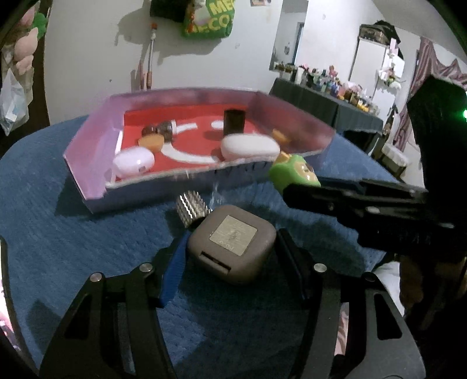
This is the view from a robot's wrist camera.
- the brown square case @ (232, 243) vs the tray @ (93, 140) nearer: The brown square case.
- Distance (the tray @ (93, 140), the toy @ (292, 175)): 22.6 centimetres.
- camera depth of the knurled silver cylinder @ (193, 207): 14.4 centimetres.
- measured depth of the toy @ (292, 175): 13.2 centimetres.
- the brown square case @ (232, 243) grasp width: 4.6 centimetres.
